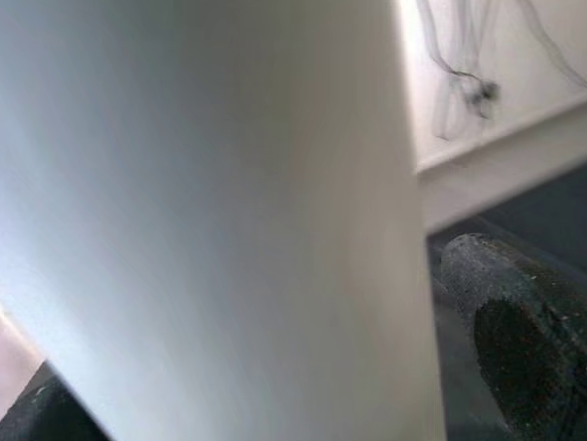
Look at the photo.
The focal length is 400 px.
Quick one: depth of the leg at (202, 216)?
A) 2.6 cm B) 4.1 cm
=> B)
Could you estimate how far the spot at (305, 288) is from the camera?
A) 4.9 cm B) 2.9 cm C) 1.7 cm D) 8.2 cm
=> A)
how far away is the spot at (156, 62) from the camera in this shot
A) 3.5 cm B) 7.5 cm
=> A)
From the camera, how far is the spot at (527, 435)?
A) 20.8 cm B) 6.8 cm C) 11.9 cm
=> B)
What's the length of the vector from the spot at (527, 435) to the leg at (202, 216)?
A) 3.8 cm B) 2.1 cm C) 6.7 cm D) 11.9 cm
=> C)
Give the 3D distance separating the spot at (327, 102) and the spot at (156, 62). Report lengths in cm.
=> 1.7 cm
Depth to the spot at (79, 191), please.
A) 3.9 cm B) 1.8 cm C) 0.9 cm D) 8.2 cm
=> A)
